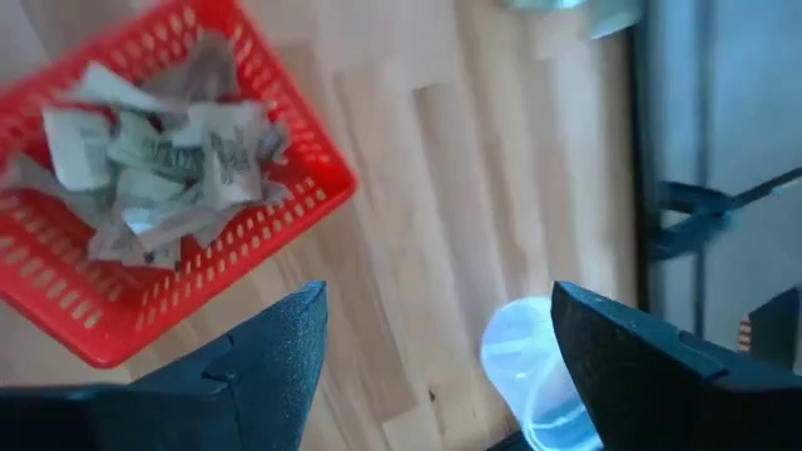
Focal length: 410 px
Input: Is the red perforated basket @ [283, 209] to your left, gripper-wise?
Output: yes
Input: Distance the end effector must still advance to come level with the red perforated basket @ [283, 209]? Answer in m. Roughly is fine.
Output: 0.12
